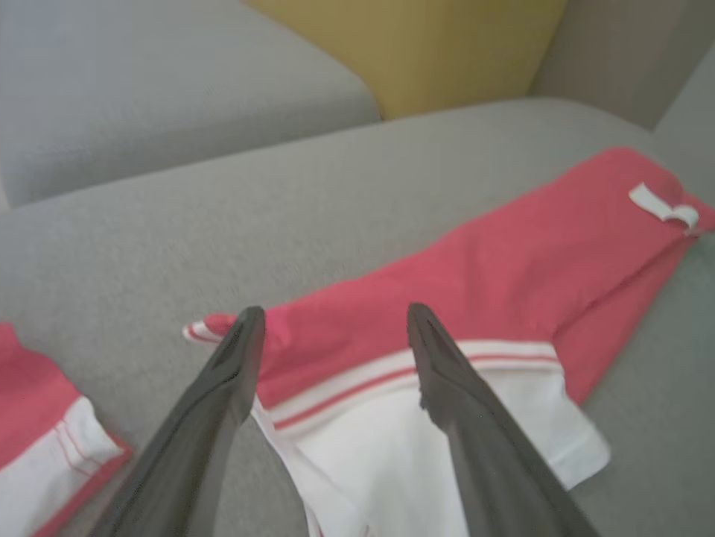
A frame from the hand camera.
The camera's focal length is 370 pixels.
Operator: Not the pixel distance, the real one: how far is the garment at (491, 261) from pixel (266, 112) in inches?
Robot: 16.4
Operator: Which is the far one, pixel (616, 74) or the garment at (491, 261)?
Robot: pixel (616, 74)
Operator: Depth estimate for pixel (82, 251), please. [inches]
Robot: 9.5
